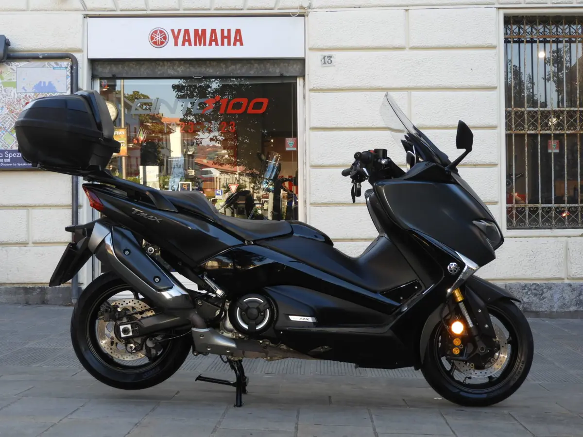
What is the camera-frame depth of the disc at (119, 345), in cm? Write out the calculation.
Edge pixels: (127, 297), (127, 361)
Actual size parallel to the image plane: about 29.1 cm
Size in pixels = 361 - 297 = 64 px
Focal length: about 920 px
Depth = focal length * actual size / size in pixels = 920 * 29.1 / 64 = 418.3 cm
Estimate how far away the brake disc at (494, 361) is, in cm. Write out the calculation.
Edge pixels: (463, 376), (505, 335)
Actual size parallel to the image plane: about 26.6 cm
Size in pixels = sqrt((505 - 463)^2 + (376 - 335)^2) = 59 px
Depth = focal length * actual size / size in pixels = 920 * 26.6 / 59 = 414.8 cm
